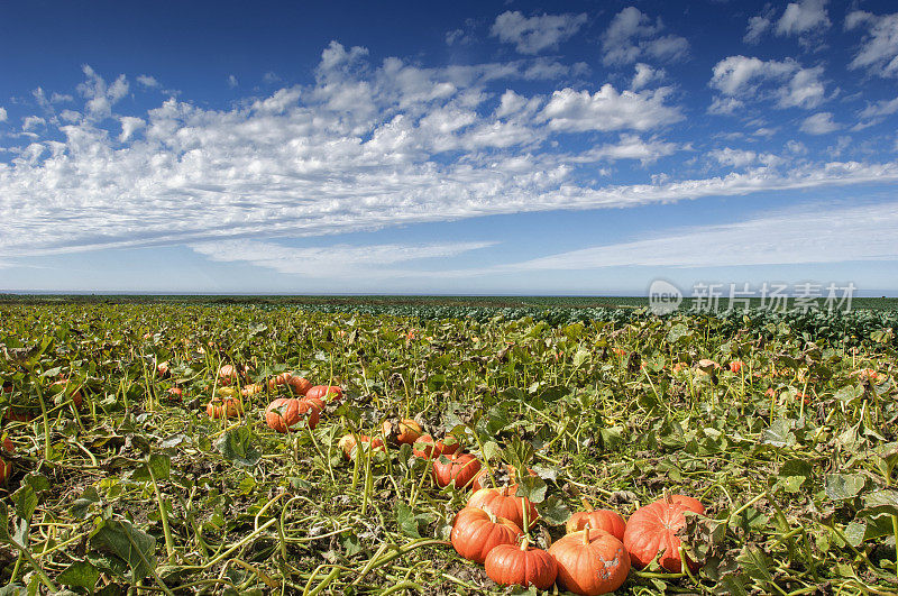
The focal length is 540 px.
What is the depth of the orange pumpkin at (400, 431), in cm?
354.0
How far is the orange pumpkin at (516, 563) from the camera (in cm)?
217.2
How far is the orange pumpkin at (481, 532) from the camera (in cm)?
240.8
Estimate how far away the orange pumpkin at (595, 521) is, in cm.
253.1
